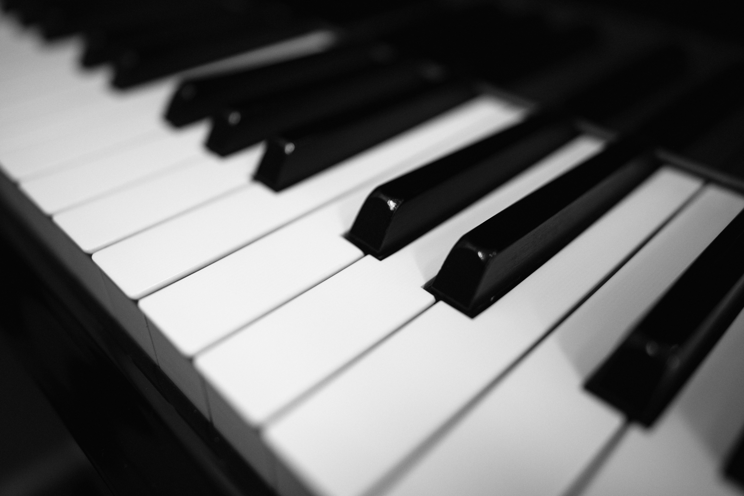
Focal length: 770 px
Camera distance of the white piano key at <283, 206>?
1) 22.1 cm
2) 56.7 cm
3) 90.7 cm
4) 35.4 cm
1)
How far off is the spot at pixel <322, 222> from whoever took this picture?
1) 41.8 cm
2) 21.4 cm
2)
What's the range from the camera to the black piano key at <316, 105>?
1) 26.3 cm
2) 56.8 cm
3) 83.3 cm
4) 38.7 cm
1)
